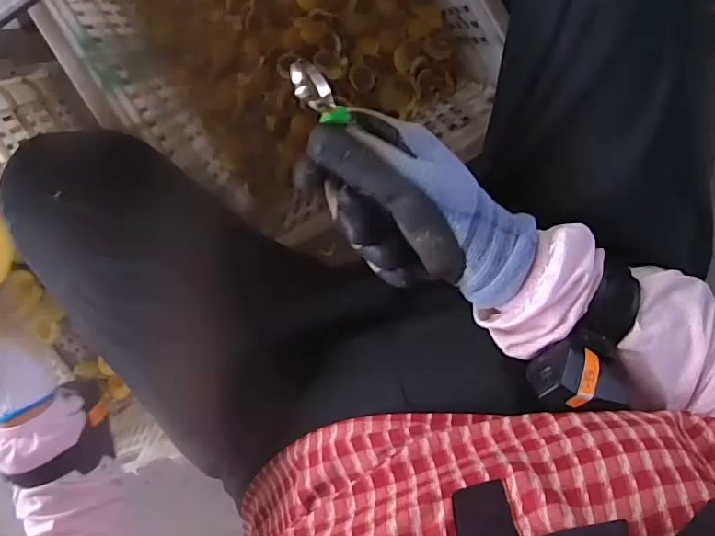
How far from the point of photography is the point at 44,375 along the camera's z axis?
335 millimetres

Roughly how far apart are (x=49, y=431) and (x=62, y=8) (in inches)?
15.78

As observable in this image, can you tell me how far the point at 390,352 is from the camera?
0.376m

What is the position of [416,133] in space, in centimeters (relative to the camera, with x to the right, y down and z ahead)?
(3.5, -7.4, 31.8)

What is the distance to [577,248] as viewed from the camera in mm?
305

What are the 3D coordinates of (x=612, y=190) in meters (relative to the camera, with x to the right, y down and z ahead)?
(0.157, -0.037, 0.316)

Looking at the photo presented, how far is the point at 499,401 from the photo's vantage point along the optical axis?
330 millimetres

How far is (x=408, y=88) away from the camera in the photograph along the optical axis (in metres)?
0.668

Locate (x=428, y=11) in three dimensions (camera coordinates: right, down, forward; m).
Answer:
(0.097, -0.294, 0.627)

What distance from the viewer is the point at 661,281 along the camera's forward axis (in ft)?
1.051

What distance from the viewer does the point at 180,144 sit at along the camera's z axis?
592 millimetres

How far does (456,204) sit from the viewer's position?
0.966 ft

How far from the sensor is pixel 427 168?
29.6 centimetres
